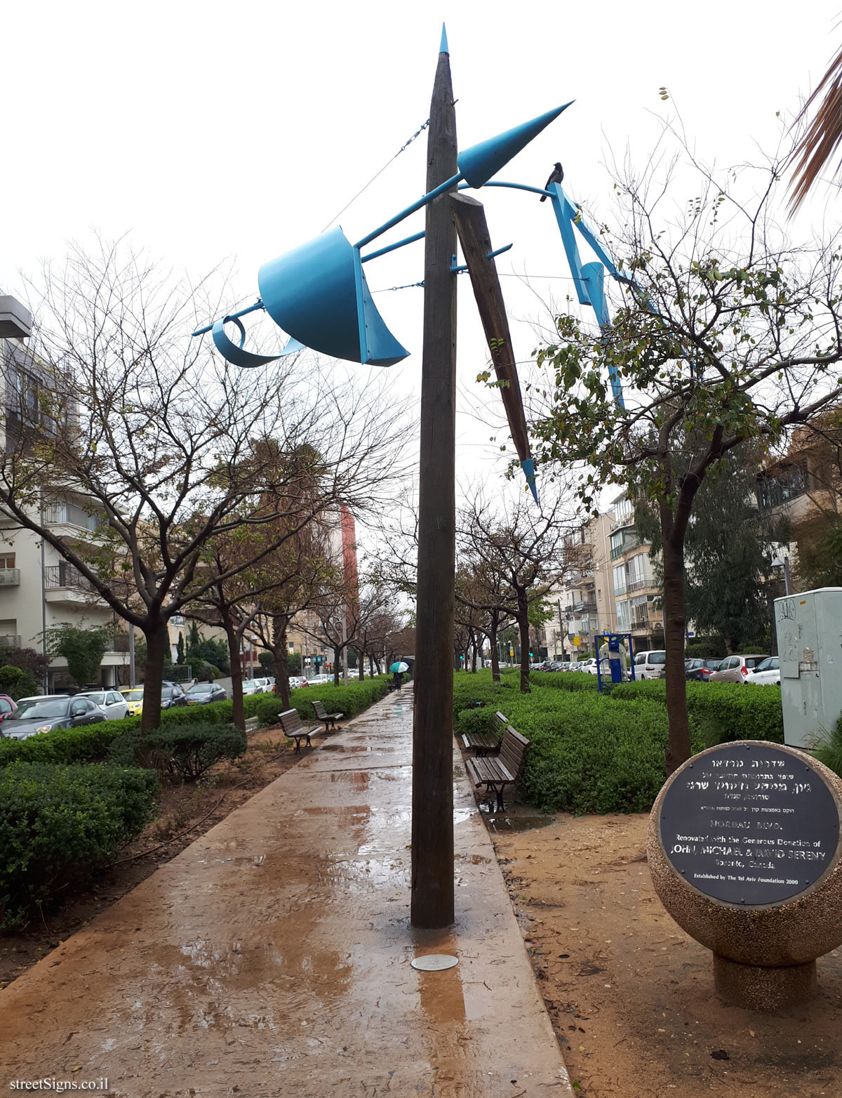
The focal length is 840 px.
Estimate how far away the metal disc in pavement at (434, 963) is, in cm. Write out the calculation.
Opposite edges: (410, 962), (458, 962)
True span ≈ 27.7 cm
Span in the image = 458 − 410 = 48 px
Depth = focal length × true span ÷ span in the image = 840 × 27.7 ÷ 48 = 484.8 cm
